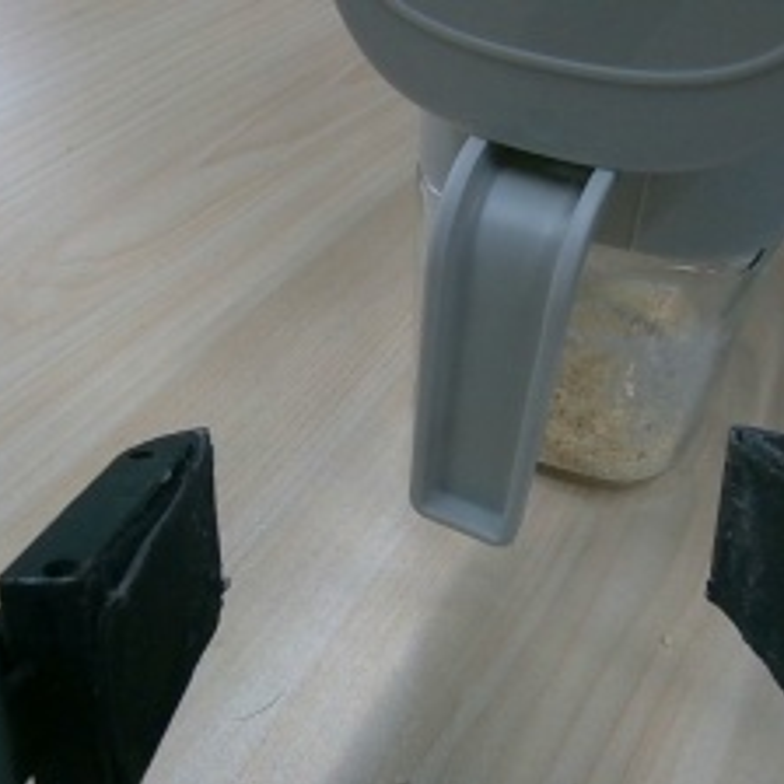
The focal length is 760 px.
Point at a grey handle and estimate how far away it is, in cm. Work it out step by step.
Position in the image: (519, 201)
Edge pixels: (425, 322), (557, 358)
Size in pixels = √((557 - 425)² + (358 - 322)²) = 137 px
Actual size ≈ 2.1 cm
Distance from the camera = focal length × actual size / size in pixels = 760 × 2.1 / 137 = 11.6 cm
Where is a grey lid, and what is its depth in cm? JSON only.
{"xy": [638, 85], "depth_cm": 9.5}
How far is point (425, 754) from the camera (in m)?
0.142
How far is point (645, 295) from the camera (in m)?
0.140
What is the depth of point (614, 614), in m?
0.162
